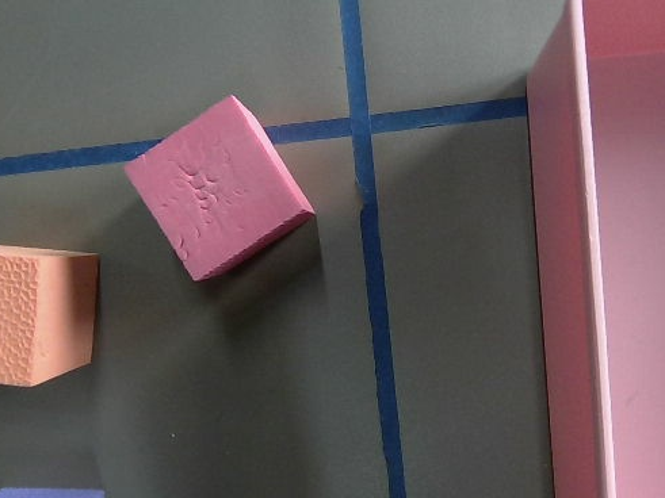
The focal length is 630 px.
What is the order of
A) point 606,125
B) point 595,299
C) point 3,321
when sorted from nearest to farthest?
point 595,299 < point 3,321 < point 606,125

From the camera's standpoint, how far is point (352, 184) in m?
0.334

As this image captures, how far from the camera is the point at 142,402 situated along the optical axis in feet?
1.131

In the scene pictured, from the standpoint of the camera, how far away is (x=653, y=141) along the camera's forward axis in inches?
12.67

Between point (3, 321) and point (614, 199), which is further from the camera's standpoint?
point (614, 199)

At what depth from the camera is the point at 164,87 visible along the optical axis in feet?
1.114

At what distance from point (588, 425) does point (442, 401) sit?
97 mm

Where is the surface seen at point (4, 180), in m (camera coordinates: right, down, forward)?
(-0.181, -0.038, 0.346)

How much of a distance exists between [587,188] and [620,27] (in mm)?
104

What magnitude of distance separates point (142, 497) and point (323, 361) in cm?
12.7

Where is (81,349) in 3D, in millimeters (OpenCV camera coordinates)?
(-134, 54, 333)

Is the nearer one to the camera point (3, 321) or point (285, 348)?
point (3, 321)

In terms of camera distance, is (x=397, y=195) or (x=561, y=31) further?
(x=397, y=195)

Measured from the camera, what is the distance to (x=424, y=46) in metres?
0.330

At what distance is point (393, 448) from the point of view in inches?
13.26

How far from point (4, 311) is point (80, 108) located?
0.121 metres

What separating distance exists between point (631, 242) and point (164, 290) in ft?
0.815

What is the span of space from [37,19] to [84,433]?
230 mm

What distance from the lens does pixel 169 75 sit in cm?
33.9

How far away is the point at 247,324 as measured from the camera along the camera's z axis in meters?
0.340

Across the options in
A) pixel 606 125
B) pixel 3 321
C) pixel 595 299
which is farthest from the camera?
pixel 606 125

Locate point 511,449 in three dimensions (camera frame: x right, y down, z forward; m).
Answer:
(0.095, 0.107, 0.333)

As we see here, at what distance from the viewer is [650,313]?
12.74 inches
